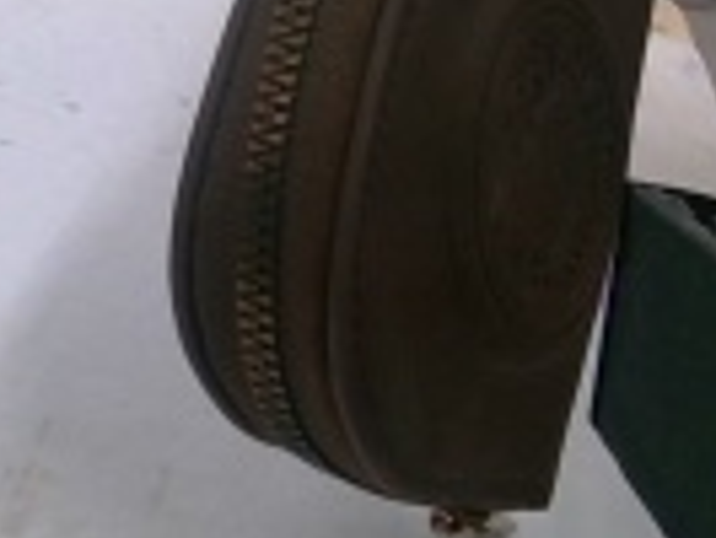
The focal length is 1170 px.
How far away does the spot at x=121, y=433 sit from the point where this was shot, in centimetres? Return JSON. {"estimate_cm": 21.2}
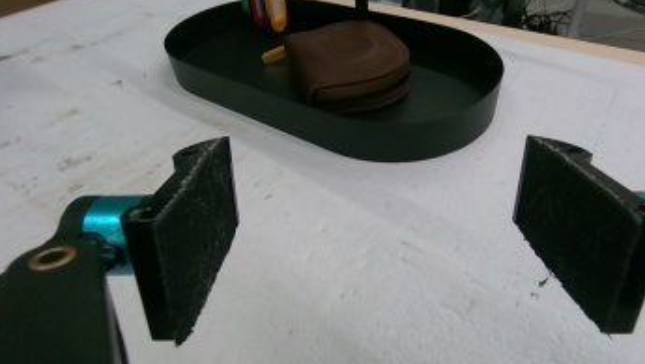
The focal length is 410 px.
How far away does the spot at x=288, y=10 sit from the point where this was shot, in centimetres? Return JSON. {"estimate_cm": 41.5}
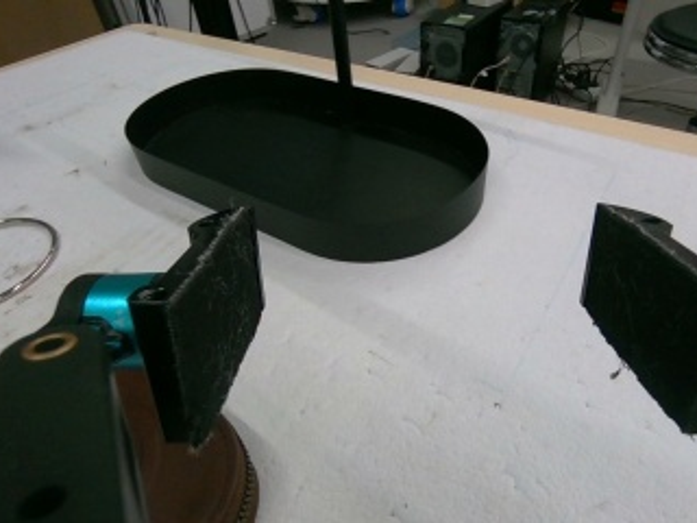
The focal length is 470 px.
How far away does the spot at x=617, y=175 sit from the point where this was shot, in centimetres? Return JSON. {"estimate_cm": 31.5}
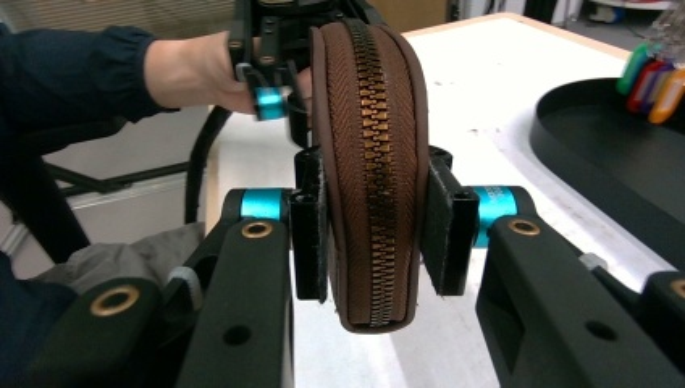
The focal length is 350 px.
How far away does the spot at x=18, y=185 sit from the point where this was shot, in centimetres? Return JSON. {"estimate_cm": 39.4}
